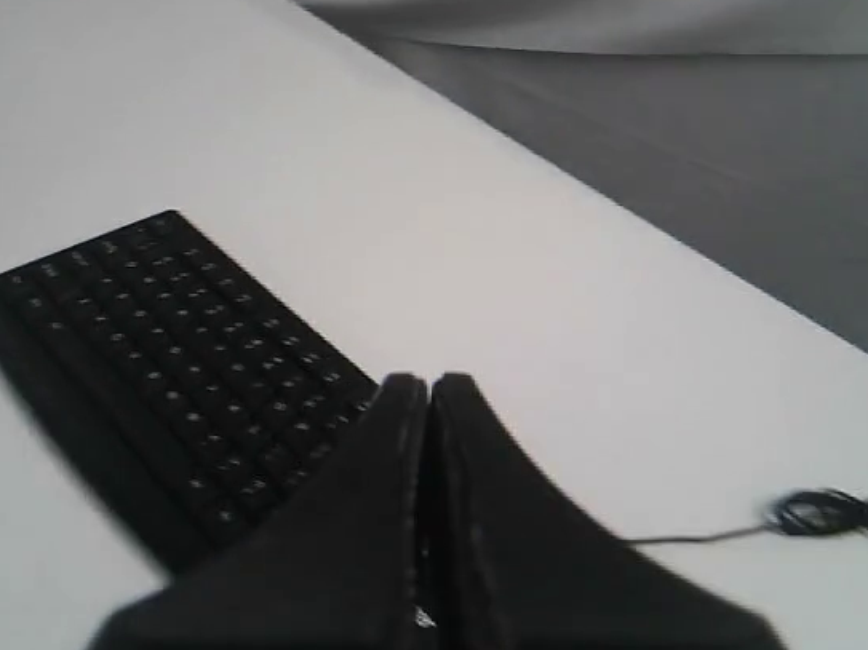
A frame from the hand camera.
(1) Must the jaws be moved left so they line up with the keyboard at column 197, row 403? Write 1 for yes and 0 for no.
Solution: 1
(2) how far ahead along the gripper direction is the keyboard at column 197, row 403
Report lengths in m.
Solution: 0.271 meters
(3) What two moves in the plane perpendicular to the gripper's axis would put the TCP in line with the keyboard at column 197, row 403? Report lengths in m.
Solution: left: 0.118 meters / down: 0.152 meters
